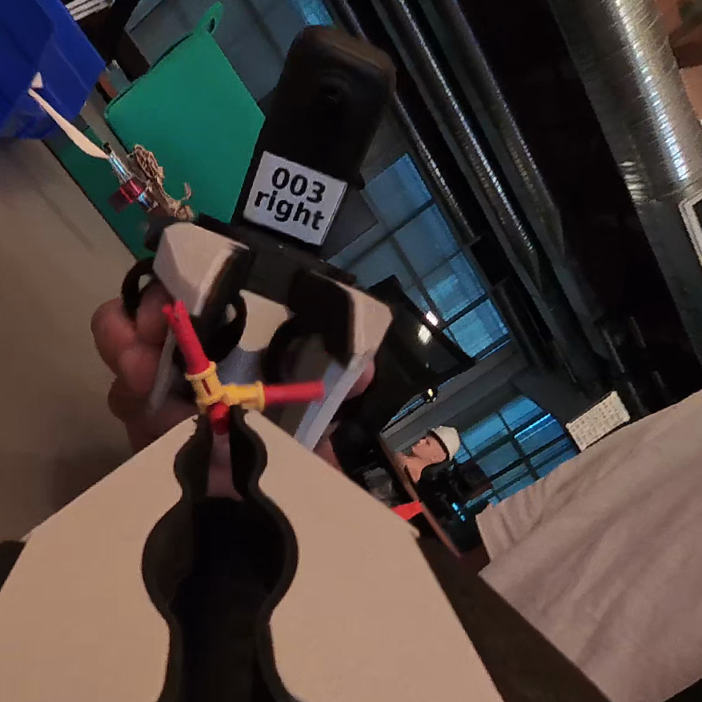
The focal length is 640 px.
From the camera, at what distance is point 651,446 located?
0.40 m

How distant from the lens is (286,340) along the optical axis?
9.78 inches

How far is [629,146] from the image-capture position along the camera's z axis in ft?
13.30

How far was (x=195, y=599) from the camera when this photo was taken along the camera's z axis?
26.3 centimetres

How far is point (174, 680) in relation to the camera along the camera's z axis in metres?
0.07

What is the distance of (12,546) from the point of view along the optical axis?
0.270ft

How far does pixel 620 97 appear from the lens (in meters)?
3.90
